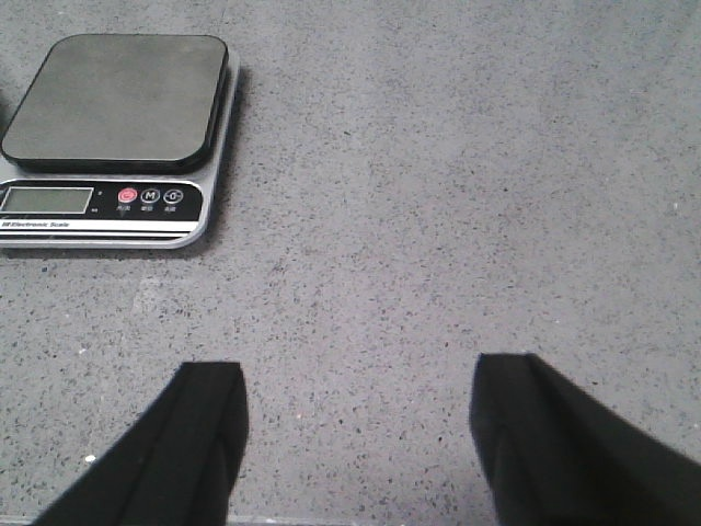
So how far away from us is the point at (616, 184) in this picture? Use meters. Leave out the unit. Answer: 0.384
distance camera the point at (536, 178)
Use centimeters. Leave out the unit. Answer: 38.8
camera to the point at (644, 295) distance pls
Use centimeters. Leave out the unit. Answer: 32.9
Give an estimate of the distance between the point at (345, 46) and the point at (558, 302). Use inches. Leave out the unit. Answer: 11.7
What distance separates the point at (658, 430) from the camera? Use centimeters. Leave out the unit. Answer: 28.1
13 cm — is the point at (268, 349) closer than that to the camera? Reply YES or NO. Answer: NO.
